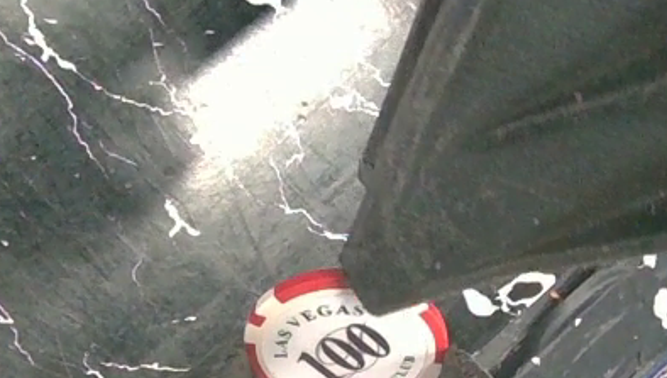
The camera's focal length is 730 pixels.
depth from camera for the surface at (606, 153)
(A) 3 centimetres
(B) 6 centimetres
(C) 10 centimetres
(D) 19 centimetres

C

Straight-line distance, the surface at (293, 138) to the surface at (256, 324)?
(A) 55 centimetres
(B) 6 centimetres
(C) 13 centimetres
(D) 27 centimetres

C

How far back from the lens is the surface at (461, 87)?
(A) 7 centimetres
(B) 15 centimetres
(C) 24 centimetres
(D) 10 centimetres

D

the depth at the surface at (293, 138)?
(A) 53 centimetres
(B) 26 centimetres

B

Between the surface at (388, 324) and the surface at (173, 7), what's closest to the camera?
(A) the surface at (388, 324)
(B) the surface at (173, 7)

A

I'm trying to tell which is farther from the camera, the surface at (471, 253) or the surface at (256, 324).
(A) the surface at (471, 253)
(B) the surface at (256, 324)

B

